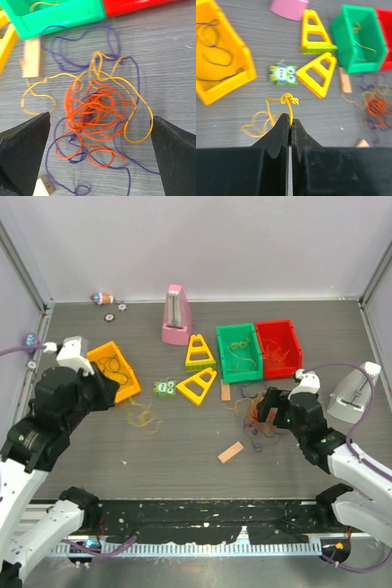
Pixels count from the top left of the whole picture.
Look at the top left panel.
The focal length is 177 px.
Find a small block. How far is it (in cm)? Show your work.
Location: (31, 57)
Edge pixels: (23, 58), (43, 57)
Size in the image = sqrt((43 - 23)**2 + (58 - 57)**2) = 20 px
Actual size ~ 2.9 cm
Depth = focal length * actual size / size in the image = 177 * 2.9 / 20 = 25.7 cm
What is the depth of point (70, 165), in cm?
22.6
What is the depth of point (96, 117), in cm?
21.7
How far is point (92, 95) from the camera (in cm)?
22.4
